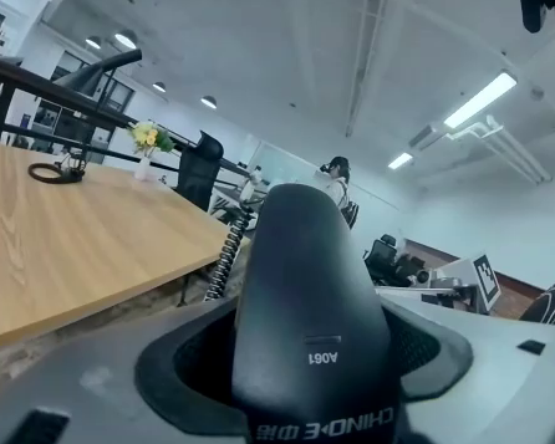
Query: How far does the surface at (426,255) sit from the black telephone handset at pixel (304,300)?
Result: approximately 4.96 metres
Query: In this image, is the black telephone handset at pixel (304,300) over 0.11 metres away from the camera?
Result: no
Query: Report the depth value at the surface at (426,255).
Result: approximately 3.58 metres
